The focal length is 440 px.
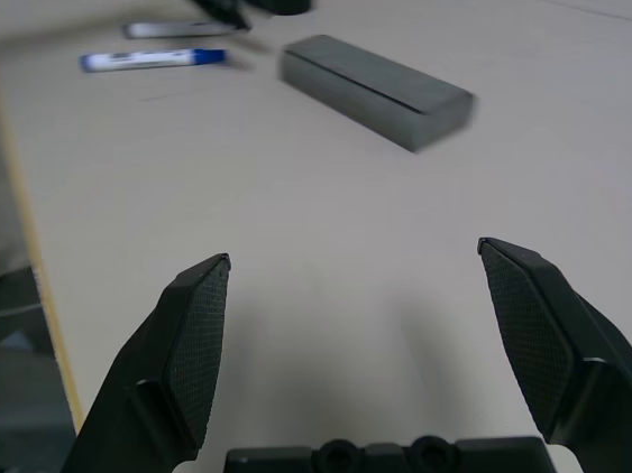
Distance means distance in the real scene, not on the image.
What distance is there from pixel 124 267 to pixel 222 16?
0.238 m

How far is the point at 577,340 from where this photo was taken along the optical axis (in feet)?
0.263

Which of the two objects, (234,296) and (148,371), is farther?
(234,296)

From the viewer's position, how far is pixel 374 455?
63mm

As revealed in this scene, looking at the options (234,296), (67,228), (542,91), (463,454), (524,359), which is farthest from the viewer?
(542,91)

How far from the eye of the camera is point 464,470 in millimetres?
60

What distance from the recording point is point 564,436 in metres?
0.085

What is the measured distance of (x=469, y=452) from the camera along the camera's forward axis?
0.062m

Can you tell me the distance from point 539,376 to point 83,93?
0.387m

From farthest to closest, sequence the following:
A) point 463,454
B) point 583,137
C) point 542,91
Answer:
point 542,91 > point 583,137 > point 463,454

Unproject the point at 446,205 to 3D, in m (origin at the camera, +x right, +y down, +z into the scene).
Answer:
(0.074, -0.017, 0.247)

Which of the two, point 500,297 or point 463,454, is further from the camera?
point 500,297

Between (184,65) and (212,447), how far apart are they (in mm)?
342

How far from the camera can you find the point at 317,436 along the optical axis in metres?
0.156

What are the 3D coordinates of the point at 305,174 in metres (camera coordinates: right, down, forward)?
(-0.006, -0.038, 0.271)

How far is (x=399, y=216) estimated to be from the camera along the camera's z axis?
241 millimetres

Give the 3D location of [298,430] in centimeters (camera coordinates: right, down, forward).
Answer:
(-0.6, 7.0, 15.8)

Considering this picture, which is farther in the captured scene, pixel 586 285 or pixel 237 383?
pixel 586 285

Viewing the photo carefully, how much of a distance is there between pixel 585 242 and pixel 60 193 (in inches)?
11.75

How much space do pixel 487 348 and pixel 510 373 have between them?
0.013 meters

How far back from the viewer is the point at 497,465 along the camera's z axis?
60 millimetres

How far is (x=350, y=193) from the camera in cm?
25.6

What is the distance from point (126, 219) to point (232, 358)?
0.113 metres
